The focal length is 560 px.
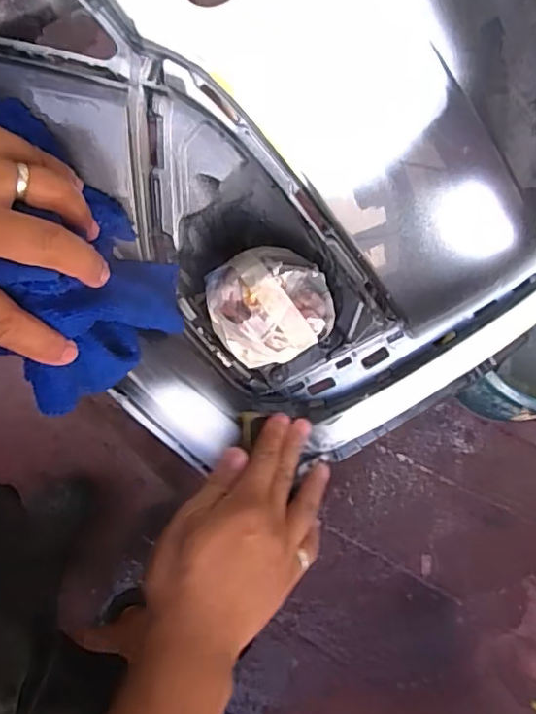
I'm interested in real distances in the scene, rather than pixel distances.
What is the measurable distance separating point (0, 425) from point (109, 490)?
35.8 cm

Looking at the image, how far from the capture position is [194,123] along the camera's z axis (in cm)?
35.2

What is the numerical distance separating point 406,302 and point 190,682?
0.948ft

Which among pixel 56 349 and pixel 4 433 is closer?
pixel 56 349

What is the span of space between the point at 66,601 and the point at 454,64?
1190 mm

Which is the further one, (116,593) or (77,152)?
(116,593)

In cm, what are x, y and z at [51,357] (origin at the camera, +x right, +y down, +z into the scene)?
(-11.8, -0.1, 31.1)

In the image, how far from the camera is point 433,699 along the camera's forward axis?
3.715 feet

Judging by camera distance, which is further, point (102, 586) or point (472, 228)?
point (102, 586)

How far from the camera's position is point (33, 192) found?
28.8 cm

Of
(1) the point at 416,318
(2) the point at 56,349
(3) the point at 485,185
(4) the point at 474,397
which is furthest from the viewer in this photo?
(4) the point at 474,397

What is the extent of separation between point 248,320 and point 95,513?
0.927 m

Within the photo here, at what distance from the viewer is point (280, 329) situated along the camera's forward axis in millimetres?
396

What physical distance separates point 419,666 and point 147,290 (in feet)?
3.505

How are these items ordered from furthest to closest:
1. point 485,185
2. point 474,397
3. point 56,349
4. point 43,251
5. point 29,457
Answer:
point 29,457 > point 474,397 > point 485,185 > point 56,349 > point 43,251

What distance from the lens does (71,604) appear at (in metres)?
1.177

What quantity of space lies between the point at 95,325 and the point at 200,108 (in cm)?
15.2

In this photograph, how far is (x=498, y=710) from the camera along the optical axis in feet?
3.714

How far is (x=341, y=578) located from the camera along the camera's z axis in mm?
1193

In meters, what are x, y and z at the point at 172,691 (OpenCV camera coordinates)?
(-0.055, 0.188, 0.342)

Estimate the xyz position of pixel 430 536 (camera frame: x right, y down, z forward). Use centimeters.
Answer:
(33.1, 36.0, 119.0)

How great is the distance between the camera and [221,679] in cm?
36.1

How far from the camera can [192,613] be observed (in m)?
0.366
